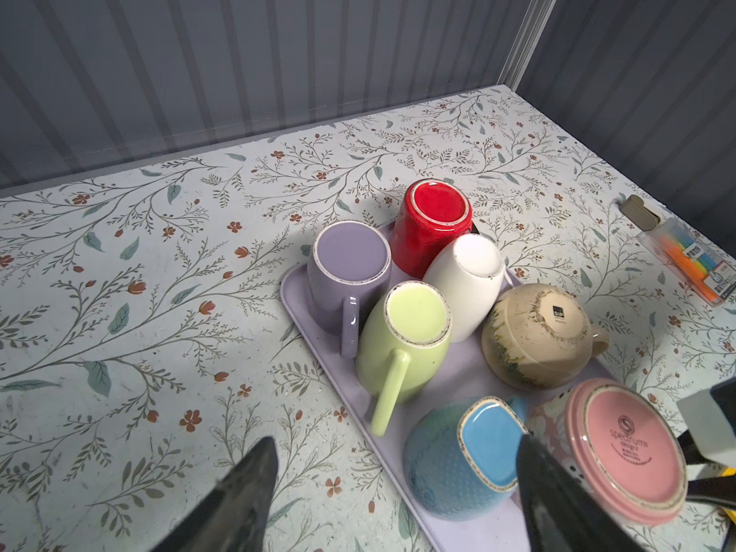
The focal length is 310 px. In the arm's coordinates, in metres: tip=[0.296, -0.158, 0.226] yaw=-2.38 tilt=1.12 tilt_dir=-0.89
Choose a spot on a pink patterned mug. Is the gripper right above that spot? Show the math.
Pink patterned mug: pixel (599, 428)
Where the gripper would land: (354, 501)
Gap right in the picture ≈ 0.149 m
Gap up in the picture ≈ 0.029 m
Picture right, in the arm's axes = (cos(yaw), sin(yaw)) = (cos(-2.38), sin(-2.38)) = (-0.724, -0.690)
Picture up, in the arm's axes = (-sin(yaw), cos(yaw)) = (0.690, -0.724)
Move = gap right × picture right + gap up × picture up = 0.149 × (-0.724, -0.690) + 0.029 × (0.690, -0.724) = (-0.088, -0.124) m
Target = tip + move = (0.296, -0.158) + (-0.088, -0.124) = (0.208, -0.282) m
Length of the move = √((-0.088)² + (-0.124)²) = 0.152 m
Lined up (within 0.02 m)? 0.152 ≥ 0.02, so no
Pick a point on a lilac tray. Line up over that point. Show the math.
Lilac tray: pixel (464, 378)
Where the gripper would land: (354, 501)
Gap right in the picture ≈ 0.112 m
Gap up in the picture ≈ 0.103 m
Picture right, in the arm's axes = (cos(yaw), sin(yaw)) = (cos(-2.38), sin(-2.38)) = (-0.724, -0.690)
Picture up, in the arm's axes = (-sin(yaw), cos(yaw)) = (0.690, -0.724)
Move = gap right × picture right + gap up × picture up = 0.112 × (-0.724, -0.690) + 0.103 × (0.690, -0.724) = (-0.010, -0.152) m
Target = tip + move = (0.296, -0.158) + (-0.010, -0.152) = (0.286, -0.310) m
Length of the move = √((-0.010)² + (-0.152)²) = 0.152 m
Lined up before the move (within 0.02 m)? 0.152 ≥ 0.02, so no
